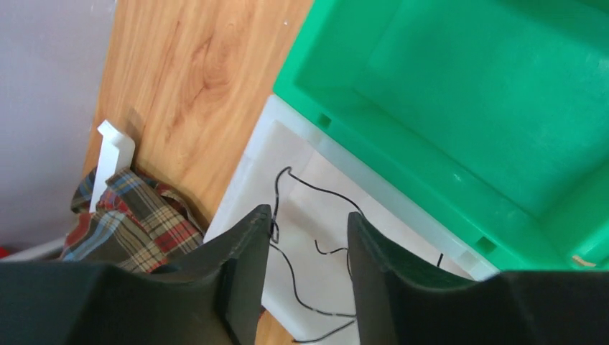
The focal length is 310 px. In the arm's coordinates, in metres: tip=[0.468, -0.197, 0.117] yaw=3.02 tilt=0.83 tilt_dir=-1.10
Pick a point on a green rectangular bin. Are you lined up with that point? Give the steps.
Green rectangular bin: pixel (453, 88)
Where the gripper would land, going straight down: (375, 179)
Offset right in the image ≈ 0.047 m
Offset up in the image ≈ 0.064 m
Image right, in the arm's axes = (cos(yaw), sin(yaw)) = (cos(3.02), sin(3.02)) = (-0.993, 0.121)
Image up, in the arm's axes = (-sin(yaw), cos(yaw)) = (-0.121, -0.993)
Move = offset right × image right + offset up × image up = 0.047 × (-0.993, 0.121) + 0.064 × (-0.121, -0.993) = (-0.054, -0.058) m
Goal = tip + move = (0.468, -0.197) + (-0.054, -0.058) = (0.414, -0.255) m
Length of the move = √((-0.054)² + (-0.058)²) = 0.079 m
Lined up (within 0.02 m)? 0.079 ≥ 0.02, so no
